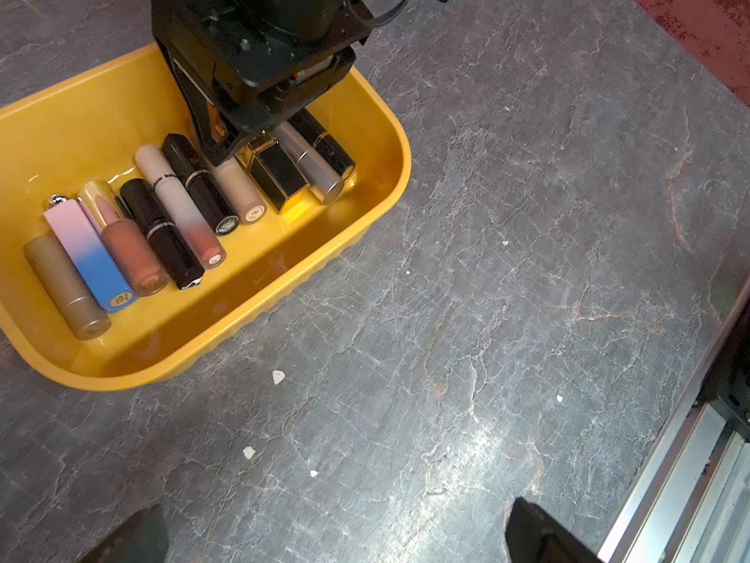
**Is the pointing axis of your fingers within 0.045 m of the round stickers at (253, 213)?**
No.

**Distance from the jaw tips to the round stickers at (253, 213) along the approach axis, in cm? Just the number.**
20.0

